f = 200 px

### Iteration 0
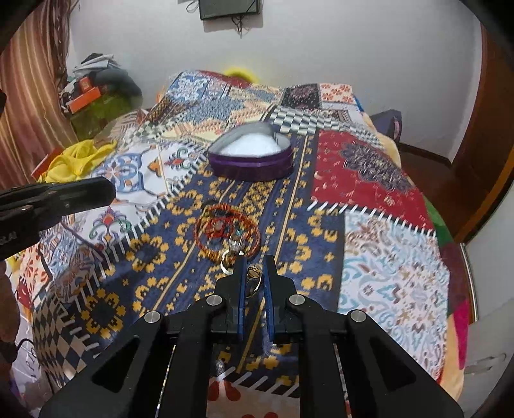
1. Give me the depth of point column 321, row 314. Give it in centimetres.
6.9 cm, roughly.

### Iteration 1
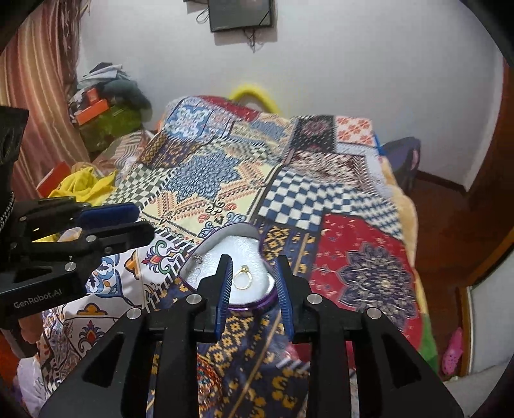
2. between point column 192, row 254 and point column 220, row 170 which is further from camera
Point column 220, row 170 is further away.
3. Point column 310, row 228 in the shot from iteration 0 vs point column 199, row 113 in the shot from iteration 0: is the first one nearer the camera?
yes
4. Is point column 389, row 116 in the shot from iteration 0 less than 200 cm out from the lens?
yes
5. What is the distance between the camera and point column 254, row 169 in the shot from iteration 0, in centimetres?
21.2 cm or so.
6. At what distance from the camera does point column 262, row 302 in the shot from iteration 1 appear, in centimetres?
Roughly 16.5 cm.
